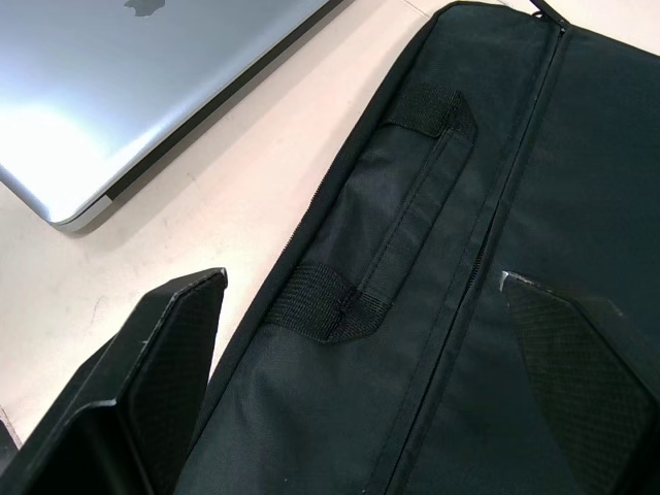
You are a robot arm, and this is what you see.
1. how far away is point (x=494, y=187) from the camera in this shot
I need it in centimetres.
around 22.0 cm
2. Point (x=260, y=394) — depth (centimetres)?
around 17.1 cm
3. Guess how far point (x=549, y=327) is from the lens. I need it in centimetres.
around 8.3 cm
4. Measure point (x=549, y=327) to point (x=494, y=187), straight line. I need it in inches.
around 6.0 in
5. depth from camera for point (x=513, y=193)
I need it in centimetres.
around 21.8 cm
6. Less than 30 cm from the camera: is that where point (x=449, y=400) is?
yes
